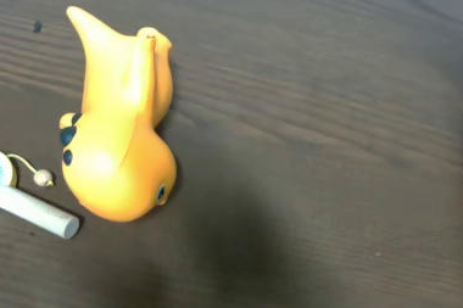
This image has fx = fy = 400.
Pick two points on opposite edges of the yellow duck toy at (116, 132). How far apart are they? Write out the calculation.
Physical size ~ 12.4 cm
Endpoints: (113, 30), (120, 220)
Size in the image = sqrt((120 - 113)**2 + (220 - 30)**2) = 190 px
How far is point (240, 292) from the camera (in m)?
0.255
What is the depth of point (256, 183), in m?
0.296
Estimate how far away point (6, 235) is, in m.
0.250
